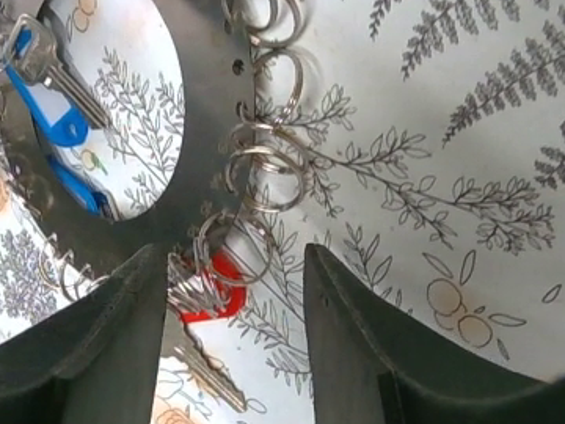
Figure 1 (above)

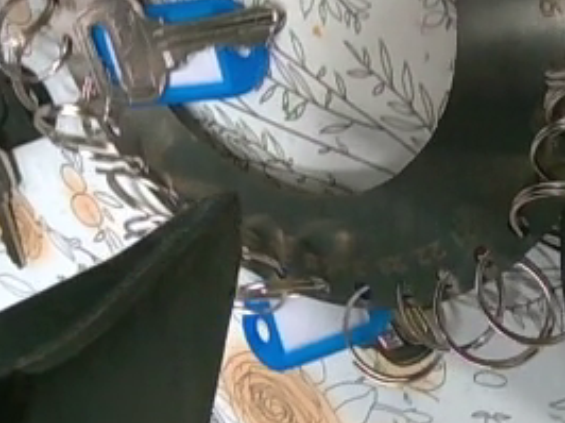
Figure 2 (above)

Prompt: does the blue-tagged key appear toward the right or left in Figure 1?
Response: Left.

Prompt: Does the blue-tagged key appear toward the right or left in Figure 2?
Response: Left.

